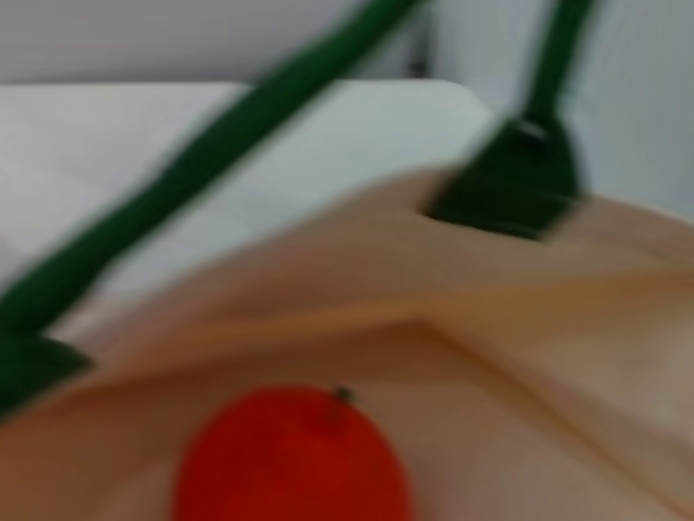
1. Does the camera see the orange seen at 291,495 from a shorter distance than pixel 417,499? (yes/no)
Yes.
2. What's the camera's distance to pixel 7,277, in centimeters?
The camera is 48.2cm from pixel 7,277.
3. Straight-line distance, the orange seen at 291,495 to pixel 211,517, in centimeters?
The distance is about 2.8cm.
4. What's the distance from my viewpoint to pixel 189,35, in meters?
Maybe 0.767m.
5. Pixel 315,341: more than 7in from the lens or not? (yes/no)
Yes.
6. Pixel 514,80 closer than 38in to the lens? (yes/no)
Yes.
